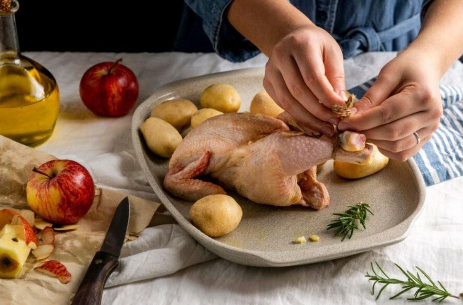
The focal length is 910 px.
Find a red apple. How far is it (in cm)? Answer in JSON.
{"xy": [60, 191], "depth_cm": 106.3}
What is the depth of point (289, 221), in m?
1.075
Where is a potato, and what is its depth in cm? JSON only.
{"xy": [215, 214], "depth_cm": 102.4}
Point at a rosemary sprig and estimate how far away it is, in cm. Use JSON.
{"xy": [409, 284], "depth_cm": 99.2}
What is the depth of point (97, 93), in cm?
129.5
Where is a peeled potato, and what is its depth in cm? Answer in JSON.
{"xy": [361, 168], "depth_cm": 112.2}
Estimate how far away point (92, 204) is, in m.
1.113
